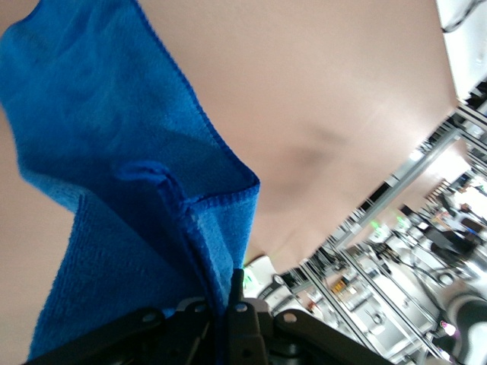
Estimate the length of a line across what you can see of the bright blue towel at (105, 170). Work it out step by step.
Actual size ~ 13.7 cm
Endpoints: (27, 180), (234, 155)
Size in the image = sqrt((234 - 27)**2 + (180 - 155)**2) = 209 px
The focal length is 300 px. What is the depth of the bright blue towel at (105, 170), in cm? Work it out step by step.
Depth = focal length * actual size / size in the image = 300 * 13.7 / 209 = 19.7 cm
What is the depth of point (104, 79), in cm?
24.4
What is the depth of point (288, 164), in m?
0.785
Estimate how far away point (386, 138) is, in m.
1.117
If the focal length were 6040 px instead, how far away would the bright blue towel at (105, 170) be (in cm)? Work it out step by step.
Depth = focal length * actual size / size in the image = 6040 * 13.7 / 209 = 395.9 cm
